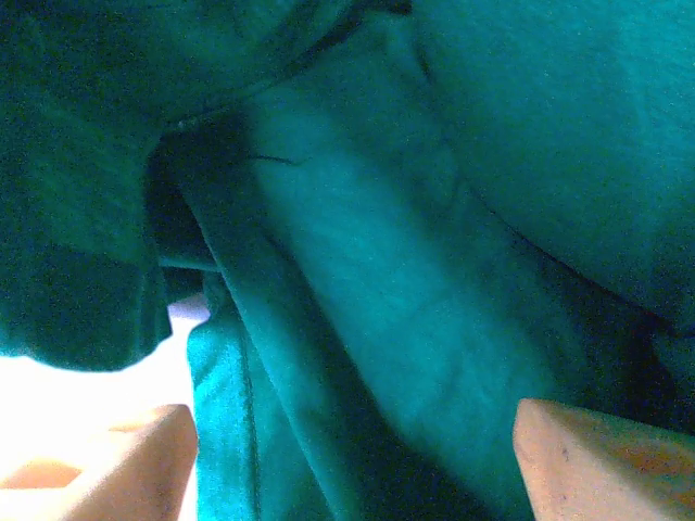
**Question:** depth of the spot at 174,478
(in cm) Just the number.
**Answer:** 8

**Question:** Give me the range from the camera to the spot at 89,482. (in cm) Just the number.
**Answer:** 6

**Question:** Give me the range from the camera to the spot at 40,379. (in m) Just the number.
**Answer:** 0.14

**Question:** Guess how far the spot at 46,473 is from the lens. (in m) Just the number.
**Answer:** 0.07

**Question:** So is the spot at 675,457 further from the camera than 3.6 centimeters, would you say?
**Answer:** Yes.

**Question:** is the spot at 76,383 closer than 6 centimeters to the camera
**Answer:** No.

